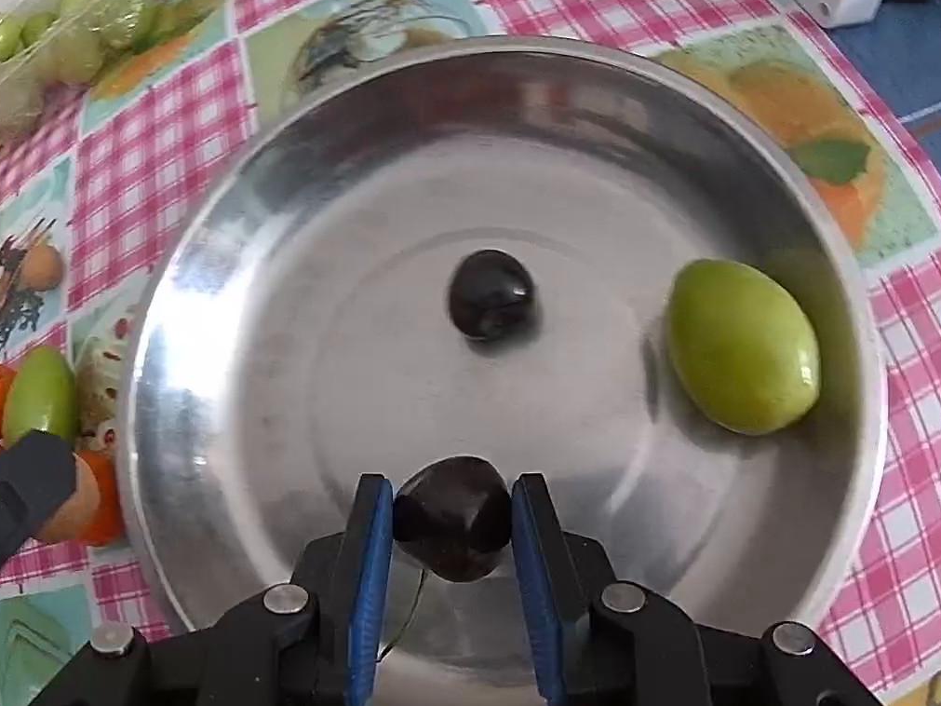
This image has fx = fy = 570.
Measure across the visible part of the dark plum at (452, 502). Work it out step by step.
Actual span ≈ 2.8 cm
Edges: (452, 457), (452, 582)
Apparent span = 582 − 457 = 125 px
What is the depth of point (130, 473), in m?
0.17
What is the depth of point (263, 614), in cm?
7.4
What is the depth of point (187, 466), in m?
0.18
